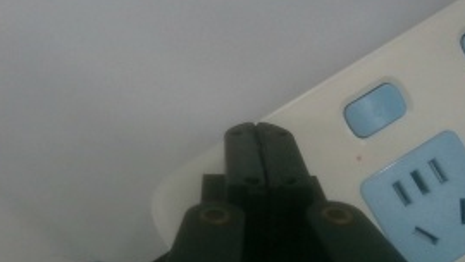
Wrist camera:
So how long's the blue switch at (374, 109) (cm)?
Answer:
Best guess, 2.0 centimetres.
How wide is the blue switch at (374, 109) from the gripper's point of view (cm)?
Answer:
I'd say 1.1 centimetres.
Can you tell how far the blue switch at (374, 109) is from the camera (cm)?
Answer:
Roughly 11.3 centimetres.
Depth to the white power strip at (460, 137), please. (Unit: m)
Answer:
0.112 metres.
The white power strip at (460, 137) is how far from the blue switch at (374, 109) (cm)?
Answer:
2.7 centimetres or so.
